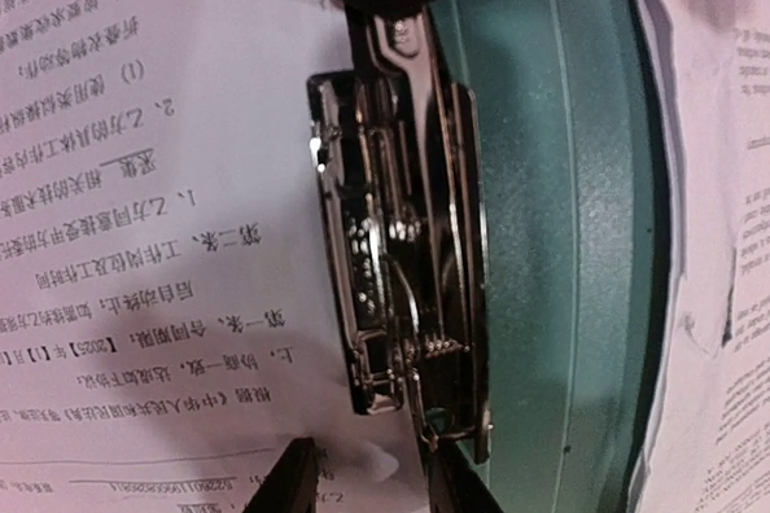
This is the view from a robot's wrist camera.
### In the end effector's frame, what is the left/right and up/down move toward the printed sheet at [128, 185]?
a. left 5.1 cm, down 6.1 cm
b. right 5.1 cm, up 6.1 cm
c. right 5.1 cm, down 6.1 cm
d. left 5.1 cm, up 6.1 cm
d. left 5.1 cm, up 6.1 cm

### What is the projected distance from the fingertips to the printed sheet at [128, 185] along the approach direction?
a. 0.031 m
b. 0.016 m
b. 0.016 m

